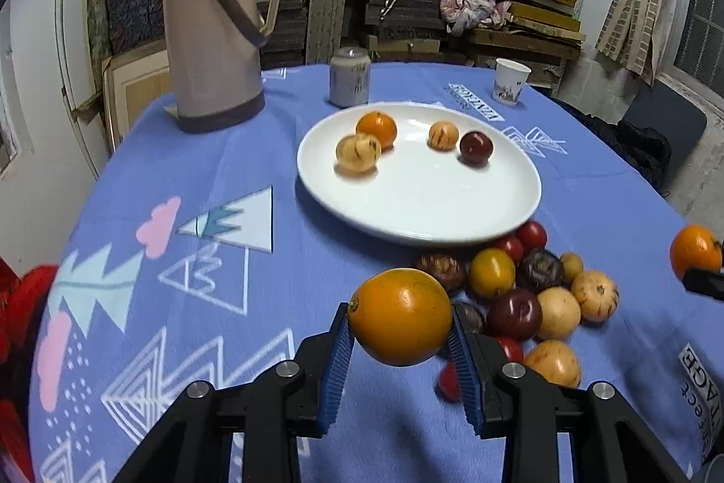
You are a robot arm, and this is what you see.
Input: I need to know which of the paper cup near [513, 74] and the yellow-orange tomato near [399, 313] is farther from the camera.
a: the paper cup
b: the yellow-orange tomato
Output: a
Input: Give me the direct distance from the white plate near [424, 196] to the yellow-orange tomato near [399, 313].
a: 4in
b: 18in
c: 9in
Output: c
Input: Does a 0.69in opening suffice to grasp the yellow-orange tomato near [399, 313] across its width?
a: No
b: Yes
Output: a
